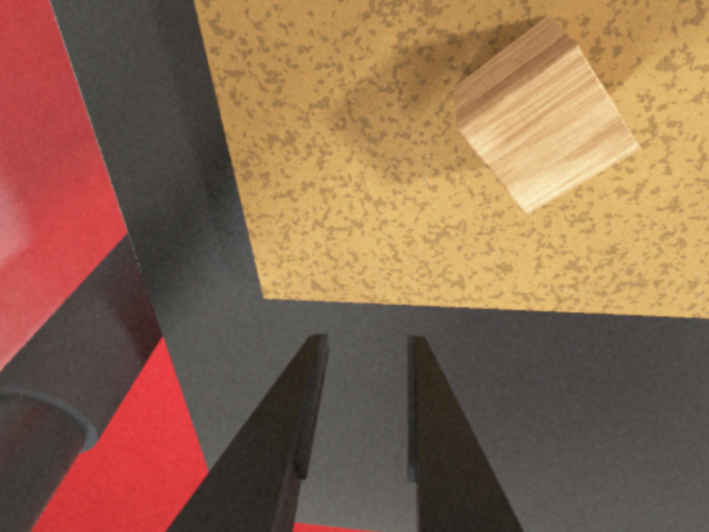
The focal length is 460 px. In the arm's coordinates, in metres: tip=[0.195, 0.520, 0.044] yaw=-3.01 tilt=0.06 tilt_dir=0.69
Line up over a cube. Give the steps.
Cube: at (541, 117)
Going straight down, the gripper lands at: (390, 189)
Gap right in the image ≈ 0.050 m
Gap up in the image ≈ 0.051 m
Image right, in the arm's axes = (cos(yaw), sin(yaw)) = (cos(-3.01), sin(-3.01)) = (-0.991, -0.131)
Image up, in the arm's axes = (-sin(yaw), cos(yaw)) = (0.131, -0.991)
Move = gap right * image right + gap up * image up = 0.050 * (-0.991, -0.131) + 0.051 * (0.131, -0.991) = (-0.043, -0.057) m
Target = tip + move = (0.195, 0.520) + (-0.043, -0.057) = (0.152, 0.463) m
Distance to move = sqrt((-0.043)^2 + (-0.057)^2) = 0.071 m
Lined up before the move (within 0.02 m)? 0.071 >= 0.02, so no
